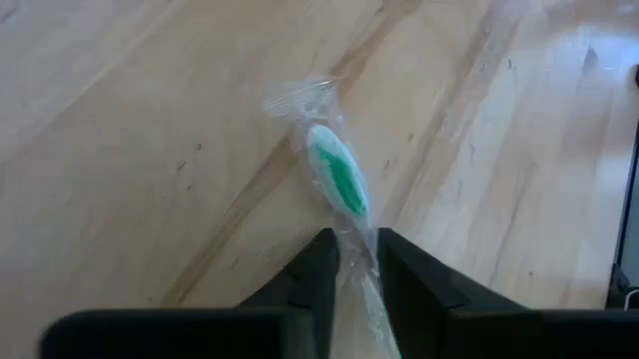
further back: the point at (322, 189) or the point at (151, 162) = point at (322, 189)
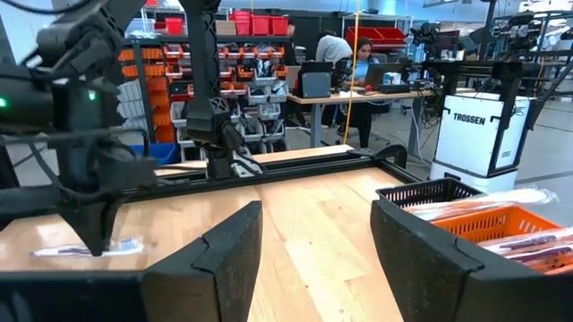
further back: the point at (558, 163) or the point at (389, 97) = point at (558, 163)
